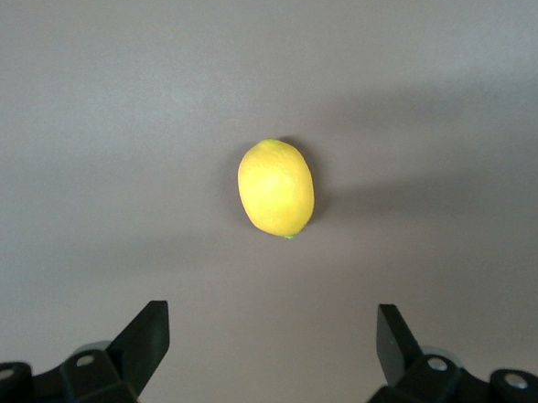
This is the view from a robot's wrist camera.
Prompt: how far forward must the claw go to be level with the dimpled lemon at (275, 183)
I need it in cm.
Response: Something like 11.6 cm.

